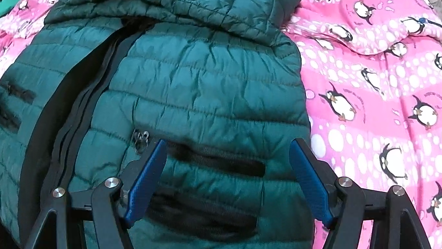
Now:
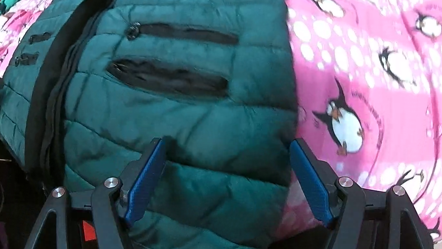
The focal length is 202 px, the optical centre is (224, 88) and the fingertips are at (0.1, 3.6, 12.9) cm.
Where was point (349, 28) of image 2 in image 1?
[358, 133]
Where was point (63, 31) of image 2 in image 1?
[49, 107]
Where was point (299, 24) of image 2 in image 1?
[316, 138]
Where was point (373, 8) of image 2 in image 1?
[376, 95]
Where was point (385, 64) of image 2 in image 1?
[384, 164]
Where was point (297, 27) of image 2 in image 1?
[314, 142]
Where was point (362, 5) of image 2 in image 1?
[368, 95]
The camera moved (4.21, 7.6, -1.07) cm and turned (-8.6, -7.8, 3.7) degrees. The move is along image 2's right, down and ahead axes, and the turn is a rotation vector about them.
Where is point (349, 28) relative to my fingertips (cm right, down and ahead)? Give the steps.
Match in image 1: (358, 133)
Lens distortion: too large to triangulate
Depth by eye ≈ 17.8 cm
Right of the camera ≈ 13.2 cm
Down from the camera ≈ -6.4 cm
Offset = (right, down, depth) - fingertips = (13.2, -6.4, 17.8) - (0.1, 3.6, 12.9) = (13.1, -10.0, 4.9) cm
Between the fingers? no
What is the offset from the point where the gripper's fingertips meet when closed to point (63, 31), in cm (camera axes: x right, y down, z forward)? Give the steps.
Match in image 1: (49, 107)
Lens distortion: too large to triangulate
Depth by eye ≈ 18.0 cm
Right of the camera ≈ -19.7 cm
Down from the camera ≈ -7.0 cm
Offset = (right, down, depth) - fingertips = (-19.7, -7.0, 18.0) - (0.1, 3.6, 12.9) = (-19.8, -10.6, 5.1) cm
Between the fingers? no
